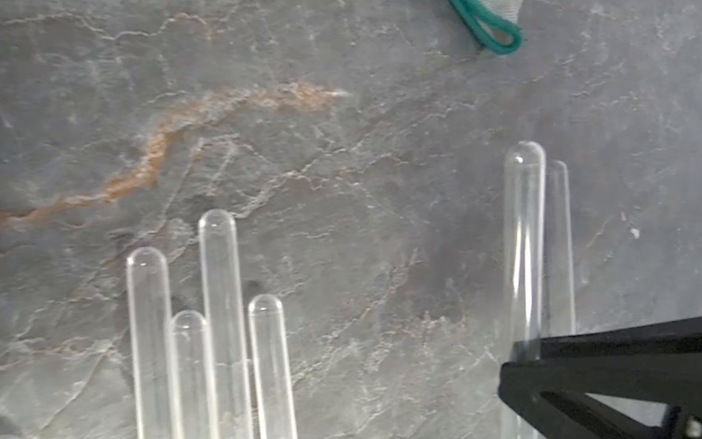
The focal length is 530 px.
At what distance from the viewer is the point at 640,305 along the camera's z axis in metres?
0.475

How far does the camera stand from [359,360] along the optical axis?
24.4cm

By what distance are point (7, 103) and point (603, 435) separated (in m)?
0.212

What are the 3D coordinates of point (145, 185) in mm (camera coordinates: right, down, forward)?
(-72, -11, 180)

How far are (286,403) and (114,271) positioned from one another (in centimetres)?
8.8

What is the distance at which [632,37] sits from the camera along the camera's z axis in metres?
0.473

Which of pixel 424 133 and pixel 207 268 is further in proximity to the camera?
pixel 424 133

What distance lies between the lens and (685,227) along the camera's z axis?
1.803 ft

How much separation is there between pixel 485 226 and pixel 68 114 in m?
0.230

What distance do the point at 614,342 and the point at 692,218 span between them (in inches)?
17.51

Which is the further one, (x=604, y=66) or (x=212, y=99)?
(x=604, y=66)

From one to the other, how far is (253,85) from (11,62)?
0.087m

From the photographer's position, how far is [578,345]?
196mm

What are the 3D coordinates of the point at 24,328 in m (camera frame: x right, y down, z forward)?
(-0.099, 0.031, 0.148)

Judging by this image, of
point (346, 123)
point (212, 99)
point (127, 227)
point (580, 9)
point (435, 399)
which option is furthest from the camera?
point (580, 9)

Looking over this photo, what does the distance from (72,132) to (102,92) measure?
17 mm

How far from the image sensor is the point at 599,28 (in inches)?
16.97

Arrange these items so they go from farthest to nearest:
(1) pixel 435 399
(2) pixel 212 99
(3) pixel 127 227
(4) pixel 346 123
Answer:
1. (1) pixel 435 399
2. (4) pixel 346 123
3. (2) pixel 212 99
4. (3) pixel 127 227

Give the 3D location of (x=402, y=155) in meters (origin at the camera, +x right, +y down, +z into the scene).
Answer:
(0.023, -0.027, 0.274)

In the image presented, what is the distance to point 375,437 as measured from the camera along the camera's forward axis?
249 mm

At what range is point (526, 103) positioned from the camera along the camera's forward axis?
1.174 feet

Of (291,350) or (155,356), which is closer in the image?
(155,356)

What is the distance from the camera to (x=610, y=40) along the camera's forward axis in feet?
1.456
